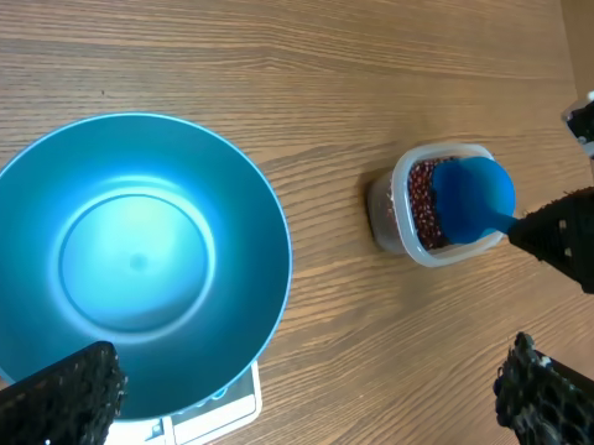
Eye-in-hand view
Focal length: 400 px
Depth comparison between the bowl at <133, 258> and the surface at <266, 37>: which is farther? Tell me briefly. The surface at <266, 37> lies farther out.
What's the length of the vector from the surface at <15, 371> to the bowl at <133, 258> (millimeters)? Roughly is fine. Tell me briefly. They're about 106 millimeters apart.
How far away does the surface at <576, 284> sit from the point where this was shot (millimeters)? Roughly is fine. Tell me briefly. Approximately 654 millimeters.
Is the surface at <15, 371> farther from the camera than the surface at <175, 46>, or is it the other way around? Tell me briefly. The surface at <175, 46> is the farther one.
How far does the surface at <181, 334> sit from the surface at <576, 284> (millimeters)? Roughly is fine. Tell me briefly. Around 665 millimeters.
